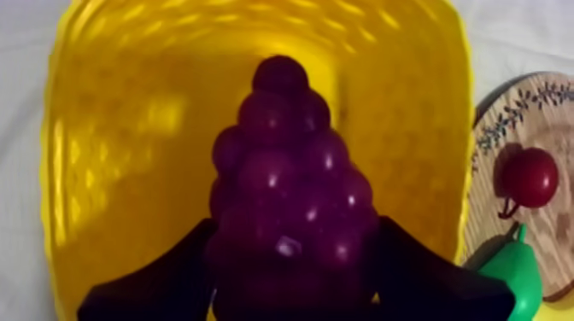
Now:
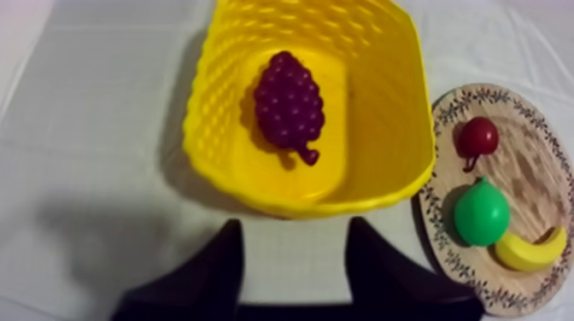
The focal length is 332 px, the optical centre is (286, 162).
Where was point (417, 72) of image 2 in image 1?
[458, 157]
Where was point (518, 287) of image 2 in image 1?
out of view
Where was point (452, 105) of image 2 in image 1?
[501, 118]
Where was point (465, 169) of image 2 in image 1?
[501, 214]
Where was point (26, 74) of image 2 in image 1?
out of view
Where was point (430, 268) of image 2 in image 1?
out of view
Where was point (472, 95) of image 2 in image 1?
[532, 95]
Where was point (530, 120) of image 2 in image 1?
out of view
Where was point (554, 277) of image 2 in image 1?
out of view
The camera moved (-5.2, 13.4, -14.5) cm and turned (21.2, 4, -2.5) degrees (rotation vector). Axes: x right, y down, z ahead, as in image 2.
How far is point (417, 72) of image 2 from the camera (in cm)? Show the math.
In image 1: (458, 157)
Lens distortion: too large to triangulate
Estimated depth ≈ 27.7 cm
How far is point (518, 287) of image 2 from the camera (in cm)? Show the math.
In image 1: out of view, so can't triangulate
Estimated depth ≈ 32.2 cm
